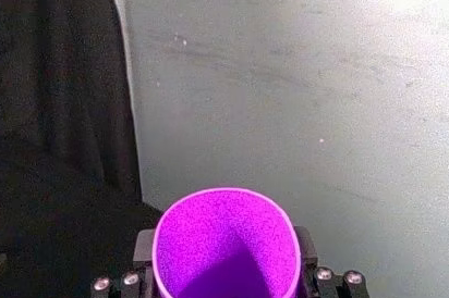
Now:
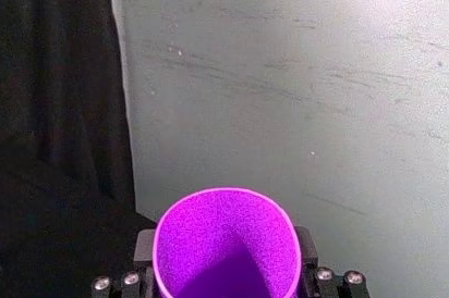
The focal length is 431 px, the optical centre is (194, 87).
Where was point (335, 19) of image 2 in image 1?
[341, 2]
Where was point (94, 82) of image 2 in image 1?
[98, 73]
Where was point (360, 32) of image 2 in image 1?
[367, 15]
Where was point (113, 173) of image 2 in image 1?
[119, 165]
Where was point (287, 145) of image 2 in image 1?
[294, 133]
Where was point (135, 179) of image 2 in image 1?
[141, 171]
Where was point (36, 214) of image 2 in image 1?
[41, 205]
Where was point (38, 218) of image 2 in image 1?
[43, 208]
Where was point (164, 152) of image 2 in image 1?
[169, 143]
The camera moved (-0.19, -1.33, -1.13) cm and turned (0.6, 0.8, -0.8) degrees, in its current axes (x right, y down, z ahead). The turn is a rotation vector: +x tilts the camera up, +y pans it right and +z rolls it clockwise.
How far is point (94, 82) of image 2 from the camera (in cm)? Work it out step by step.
In image 1: (98, 73)
Lens distortion: small
Without the rotation = (98, 73) rotated by (-0.6, -0.8, 0.8) degrees = (92, 76)
Shift in y = 76 - 82 = -6 px, too small to triangulate
Estimated depth ≈ 101.3 cm
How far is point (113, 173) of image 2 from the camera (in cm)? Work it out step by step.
In image 1: (119, 165)
Lens distortion: small
Without the rotation = (119, 165) rotated by (-0.6, -0.8, 0.8) degrees = (112, 169)
Shift in y = 169 - 173 = -4 px, too small to triangulate
Estimated depth ≈ 109.4 cm
